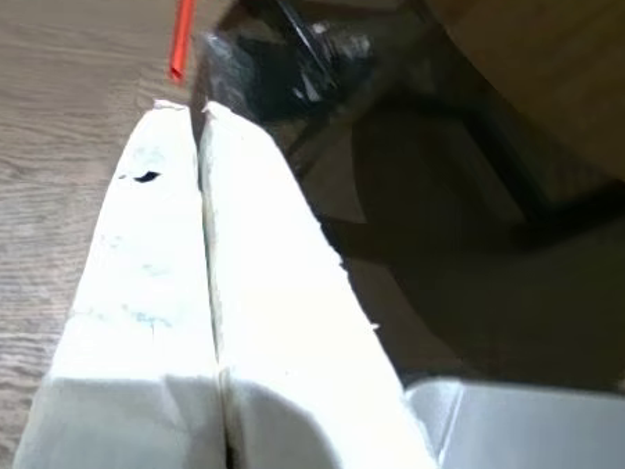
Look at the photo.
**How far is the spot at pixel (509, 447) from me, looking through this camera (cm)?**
62.5 centimeters

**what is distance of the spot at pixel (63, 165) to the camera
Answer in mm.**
852 millimeters

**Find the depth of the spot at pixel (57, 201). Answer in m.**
0.841 meters

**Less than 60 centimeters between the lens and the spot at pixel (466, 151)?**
No

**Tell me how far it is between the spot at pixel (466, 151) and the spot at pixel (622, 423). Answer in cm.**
39.7 centimeters

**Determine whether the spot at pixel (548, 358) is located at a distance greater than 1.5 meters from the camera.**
No

